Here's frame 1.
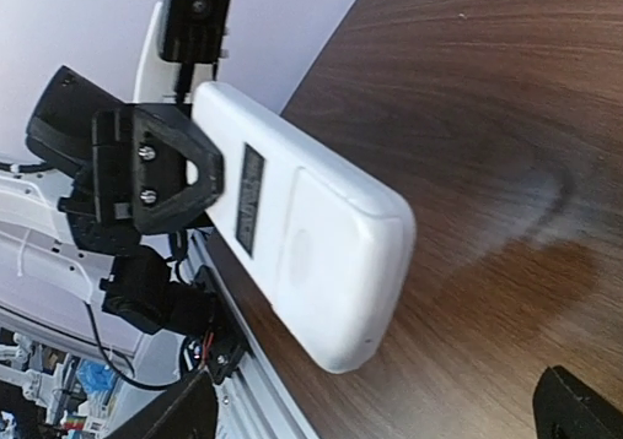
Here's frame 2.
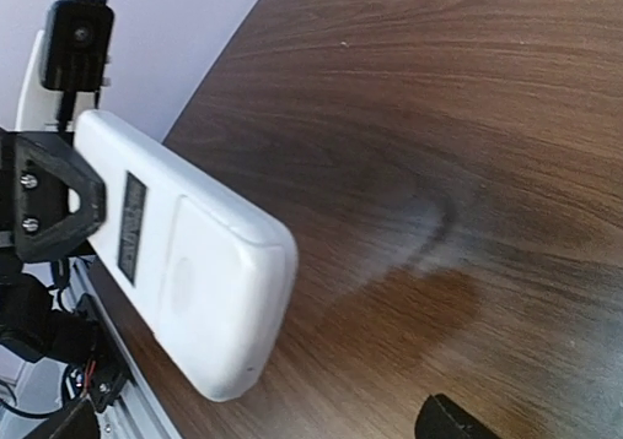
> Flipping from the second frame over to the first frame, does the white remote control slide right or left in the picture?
Right.
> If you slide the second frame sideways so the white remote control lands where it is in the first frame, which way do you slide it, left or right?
Right.
